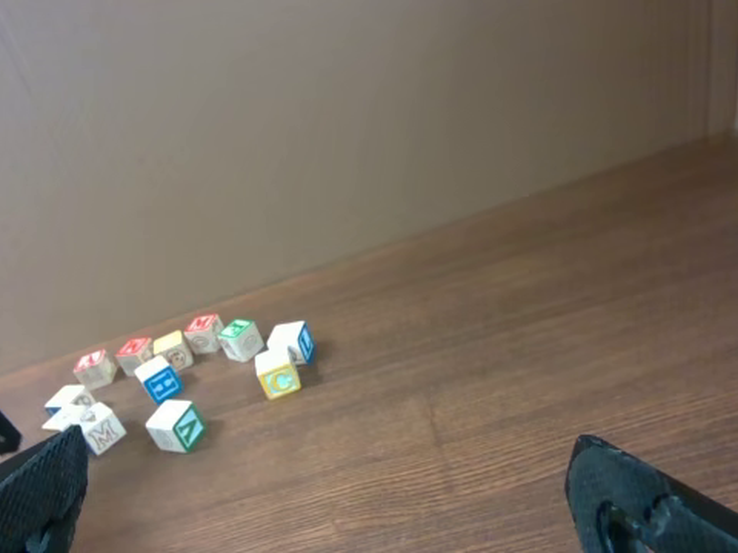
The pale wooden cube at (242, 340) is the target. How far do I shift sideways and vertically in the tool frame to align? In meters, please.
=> Shift 0.09 meters left and 0.19 meters down.
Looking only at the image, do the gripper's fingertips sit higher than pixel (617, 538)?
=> Yes.
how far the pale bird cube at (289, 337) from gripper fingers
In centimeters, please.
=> The gap is 36 centimeters.
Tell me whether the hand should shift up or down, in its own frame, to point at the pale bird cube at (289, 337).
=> You'd move down.
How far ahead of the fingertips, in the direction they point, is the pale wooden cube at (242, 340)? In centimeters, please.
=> Close to 35 centimeters.
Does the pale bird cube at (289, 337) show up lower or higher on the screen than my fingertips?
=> In the photo, the pale bird cube at (289, 337) appears higher than the fingertips.
